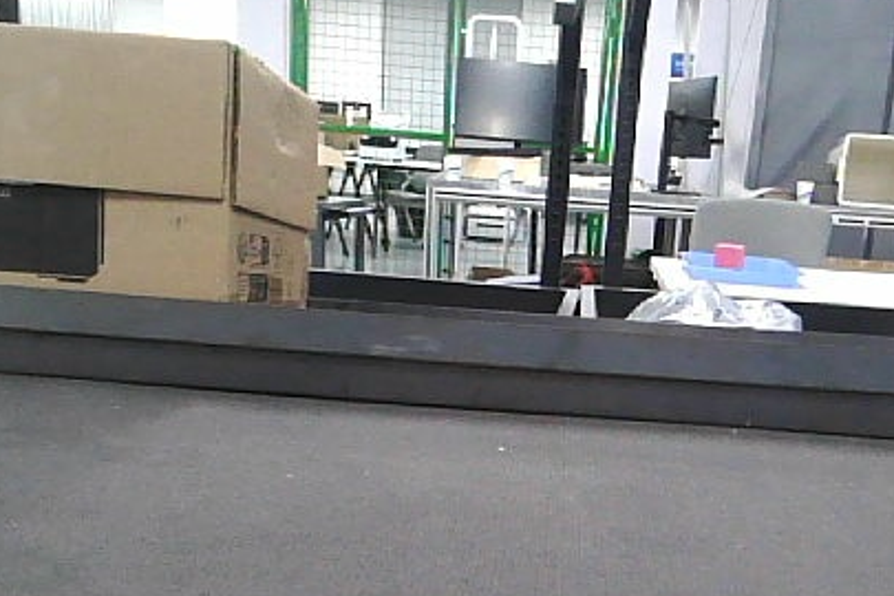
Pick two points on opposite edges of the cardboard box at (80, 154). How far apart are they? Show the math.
Real size ≈ 21.5 cm
Endpoints: (70, 288), (90, 33)
Size in pixels = √((90 - 70)² + (288 - 33)²) = 256 px
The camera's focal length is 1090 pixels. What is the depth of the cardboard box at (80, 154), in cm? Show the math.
Distance = focal length · real size / size in pixels = 1090 · 21.5 / 256 = 91.5 cm
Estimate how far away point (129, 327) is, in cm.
93.8
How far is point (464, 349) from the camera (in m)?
0.932
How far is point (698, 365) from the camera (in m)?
0.926
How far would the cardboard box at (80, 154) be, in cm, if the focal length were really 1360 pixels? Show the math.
Distance = focal length · real size / size in pixels = 1360 · 21.5 / 256 = 114.2 cm
